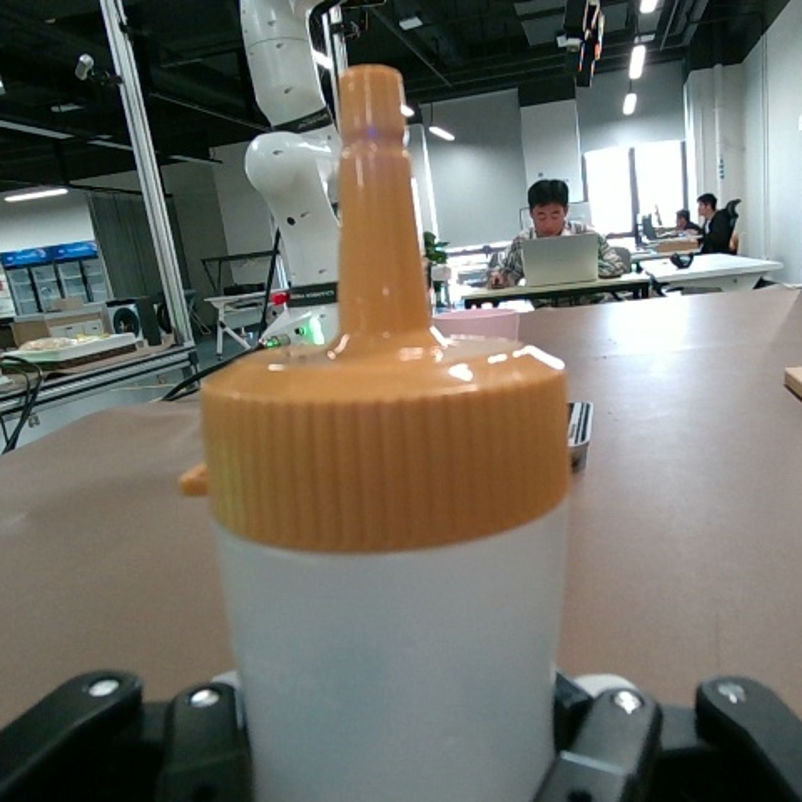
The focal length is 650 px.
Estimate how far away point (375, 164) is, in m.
0.090
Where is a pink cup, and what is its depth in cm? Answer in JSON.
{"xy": [465, 321], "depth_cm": 53.2}
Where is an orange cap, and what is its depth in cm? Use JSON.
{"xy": [395, 438], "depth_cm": 7.3}
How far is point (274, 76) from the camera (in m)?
1.042
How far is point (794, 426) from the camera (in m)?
0.551
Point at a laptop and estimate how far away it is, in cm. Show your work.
Position in the image: (553, 259)
Endpoints: (524, 263), (597, 257)
Size in the image = √((597 − 524)² + (263 − 257)²) = 73 px
Actual size ≈ 31.2 cm
Depth = focal length × actual size / size in the image = 650 × 31.2 / 73 = 277.8 cm
